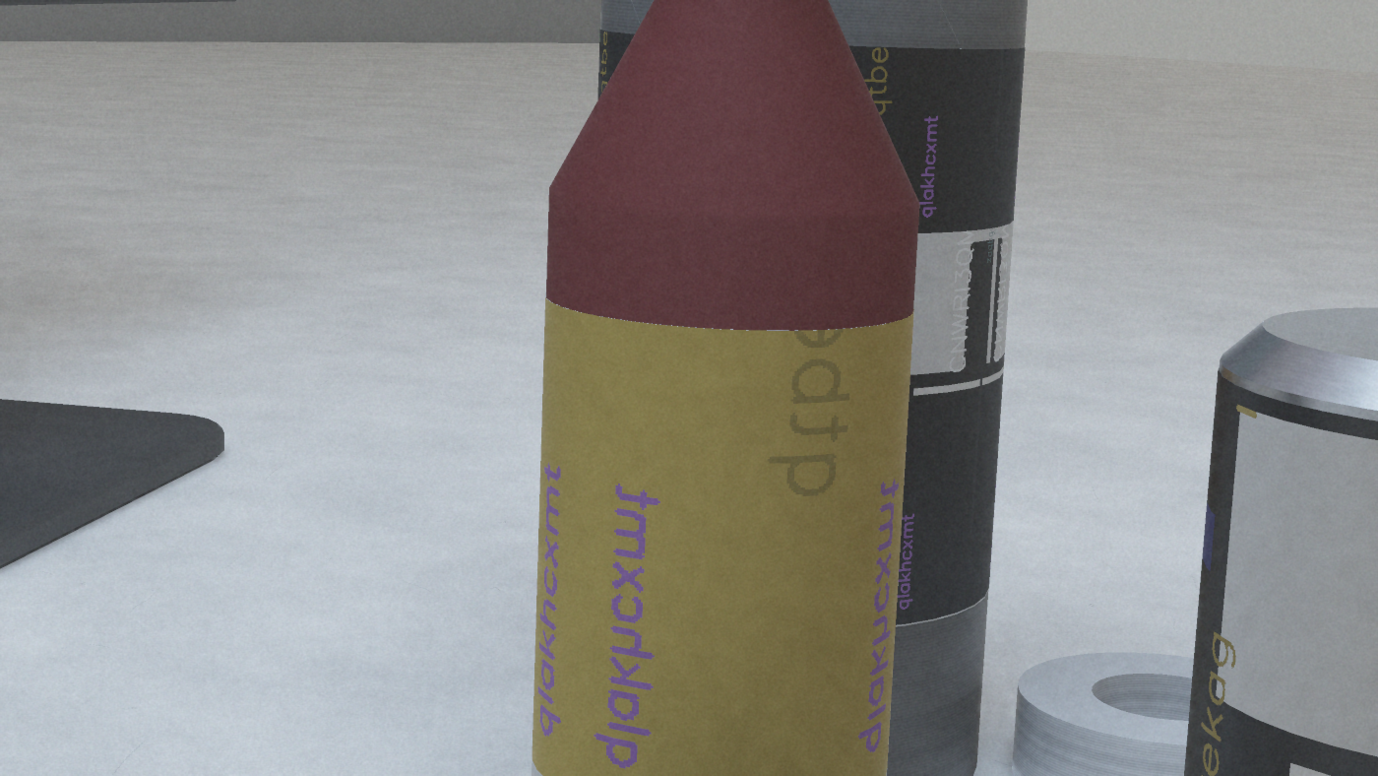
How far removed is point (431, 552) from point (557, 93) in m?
2.363

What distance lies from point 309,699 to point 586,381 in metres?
0.175

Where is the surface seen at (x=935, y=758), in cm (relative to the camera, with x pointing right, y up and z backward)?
(5.1, -7.7, -47.2)

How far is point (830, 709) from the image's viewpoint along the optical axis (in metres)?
0.387

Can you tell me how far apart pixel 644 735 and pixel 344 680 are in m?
0.172

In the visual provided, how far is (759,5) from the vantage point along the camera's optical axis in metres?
0.376

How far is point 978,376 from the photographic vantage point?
46.3 centimetres

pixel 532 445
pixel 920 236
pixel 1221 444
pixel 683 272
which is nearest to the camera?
pixel 1221 444

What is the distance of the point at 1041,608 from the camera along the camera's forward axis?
0.625m

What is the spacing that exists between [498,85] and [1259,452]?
292.6cm

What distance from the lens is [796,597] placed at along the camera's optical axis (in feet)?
1.243

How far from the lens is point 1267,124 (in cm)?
292.6

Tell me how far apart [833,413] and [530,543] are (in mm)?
307

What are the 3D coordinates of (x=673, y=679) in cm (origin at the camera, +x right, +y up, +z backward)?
(-0.3, -4.8, -38.0)

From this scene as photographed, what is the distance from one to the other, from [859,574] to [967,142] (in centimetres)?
10.4

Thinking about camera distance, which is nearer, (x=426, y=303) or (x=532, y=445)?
(x=532, y=445)

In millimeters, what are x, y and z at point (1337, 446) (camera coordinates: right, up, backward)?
(62, -6, -218)

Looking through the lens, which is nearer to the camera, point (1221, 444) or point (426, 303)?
point (1221, 444)

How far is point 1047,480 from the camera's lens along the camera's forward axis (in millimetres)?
786

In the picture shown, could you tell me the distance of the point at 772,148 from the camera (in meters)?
0.369

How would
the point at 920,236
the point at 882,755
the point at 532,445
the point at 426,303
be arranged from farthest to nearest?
1. the point at 426,303
2. the point at 532,445
3. the point at 920,236
4. the point at 882,755

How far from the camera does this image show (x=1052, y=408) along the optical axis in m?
0.919

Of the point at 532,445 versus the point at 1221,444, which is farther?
the point at 532,445
